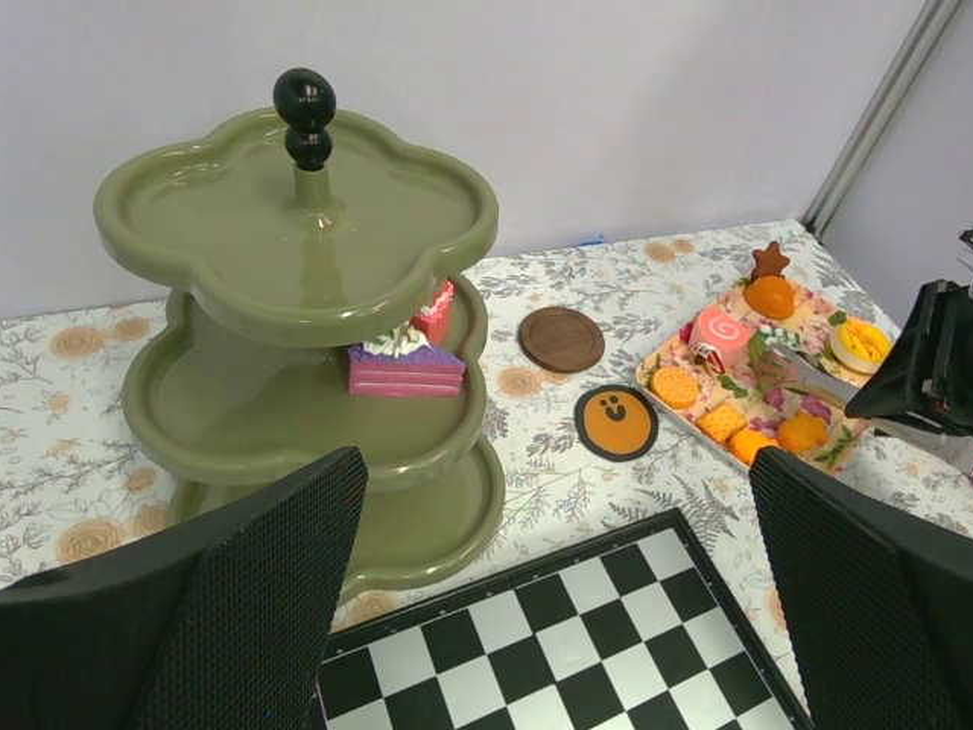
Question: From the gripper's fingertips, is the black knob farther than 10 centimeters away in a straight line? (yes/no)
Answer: Yes

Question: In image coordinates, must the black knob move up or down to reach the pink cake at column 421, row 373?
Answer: Down

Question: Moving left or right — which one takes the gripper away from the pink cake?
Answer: Right

